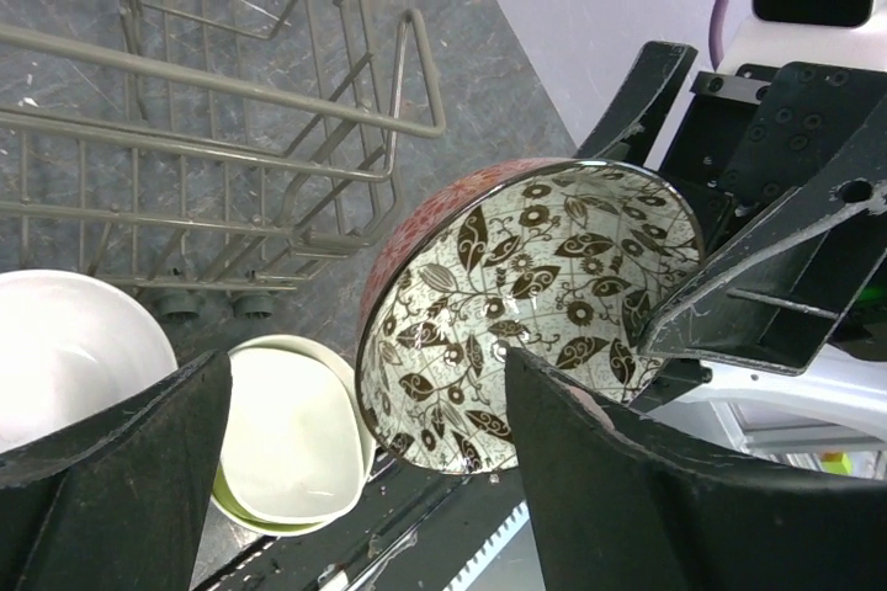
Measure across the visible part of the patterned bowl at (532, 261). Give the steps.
Real size: about 11.9 cm
Edge pixels: (358, 395), (689, 208)
Size in pixels = sqrt((689 - 358)^2 + (395 - 208)^2) = 380 px
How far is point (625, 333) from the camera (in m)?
0.193
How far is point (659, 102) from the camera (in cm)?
22.1
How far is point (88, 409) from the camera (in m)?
0.261
